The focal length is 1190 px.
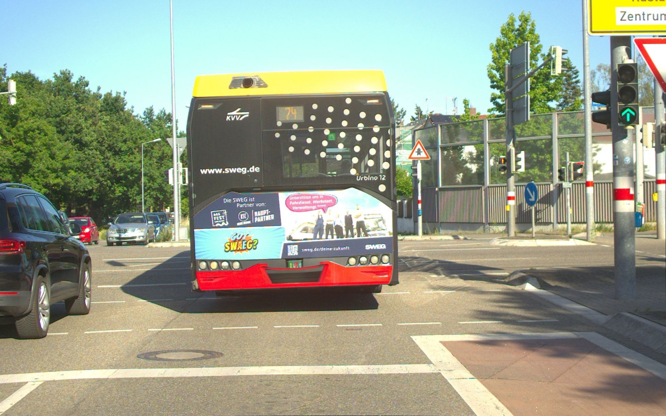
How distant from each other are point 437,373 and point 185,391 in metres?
2.22

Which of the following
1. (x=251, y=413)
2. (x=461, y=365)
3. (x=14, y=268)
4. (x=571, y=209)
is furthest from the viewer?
(x=571, y=209)

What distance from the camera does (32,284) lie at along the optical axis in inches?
469

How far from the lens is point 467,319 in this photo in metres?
14.0

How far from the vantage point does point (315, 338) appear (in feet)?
41.2

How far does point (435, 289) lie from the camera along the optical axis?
18.3m

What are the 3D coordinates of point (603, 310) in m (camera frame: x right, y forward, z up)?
(3.43, 14.98, -1.34)

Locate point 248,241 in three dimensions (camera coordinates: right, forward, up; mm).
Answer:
(-974, 14037, -446)

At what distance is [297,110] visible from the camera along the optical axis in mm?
14029

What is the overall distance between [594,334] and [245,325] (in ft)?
12.9

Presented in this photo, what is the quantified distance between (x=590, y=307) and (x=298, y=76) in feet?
16.0

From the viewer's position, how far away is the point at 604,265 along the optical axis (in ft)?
73.7

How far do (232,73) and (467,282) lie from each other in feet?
22.8

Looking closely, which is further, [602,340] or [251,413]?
[602,340]

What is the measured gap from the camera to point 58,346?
1208cm

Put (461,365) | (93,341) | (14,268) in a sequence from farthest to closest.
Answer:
(93,341) > (14,268) > (461,365)

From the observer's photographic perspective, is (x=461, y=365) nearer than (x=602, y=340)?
Yes

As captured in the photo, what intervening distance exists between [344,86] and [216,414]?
662 centimetres

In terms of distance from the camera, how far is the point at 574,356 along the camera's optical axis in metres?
11.1

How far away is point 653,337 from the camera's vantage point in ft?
39.2

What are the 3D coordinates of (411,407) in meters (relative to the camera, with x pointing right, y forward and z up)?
(0.58, 8.51, -1.45)

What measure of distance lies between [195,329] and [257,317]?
4.40ft
